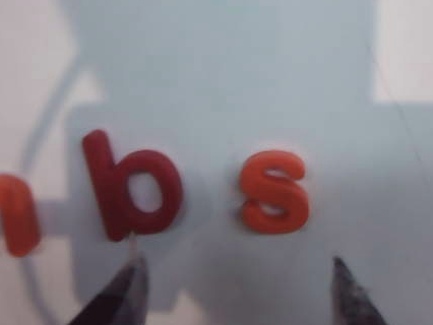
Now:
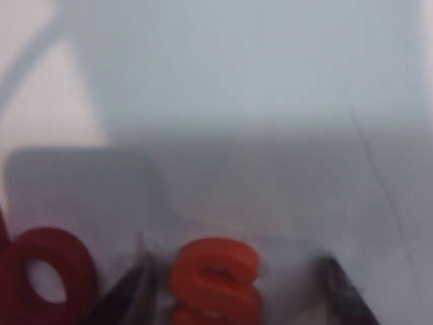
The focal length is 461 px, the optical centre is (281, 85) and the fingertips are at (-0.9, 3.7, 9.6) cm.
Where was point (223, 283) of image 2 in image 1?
[280, 181]
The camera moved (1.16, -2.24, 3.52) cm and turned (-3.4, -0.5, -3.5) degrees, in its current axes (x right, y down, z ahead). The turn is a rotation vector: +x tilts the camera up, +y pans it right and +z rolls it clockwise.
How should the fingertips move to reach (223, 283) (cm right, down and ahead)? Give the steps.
In image 1: (280, 181)
Lens distortion: small
Corrected for the turn = (280, 181) rotated by (3.4, 0.5, 3.5) degrees = (279, 153)
Disparity in y = 153 - 283 = -130 px
Pixels from centre = 153 - 85 = 68 px
Depth = (focal length * move down - pixels from centre * move ahead) / disparity = (461 * (-2.24) - 68 * 3.52) / (-130) = (-1032.64 - 239.36) / (-130) = -1272 / (-130) = 9.8 cm
Right of the camera = (x - centre x) * depth / focal length = (223 - 281) * 9.8 / 461 = -1.2 cm
Down from the camera = (y - centre y) * depth / focal length = (283 - 85) * 9.8 / 461 = 4.2 cm
From the fingertips = (right, down, depth) - fingertips = (-1.2, 4.2, 9.8) - (-0.9, 3.7, 9.6) = (-0.3, 0.5, 0.2) cm
Between the fingers? yes
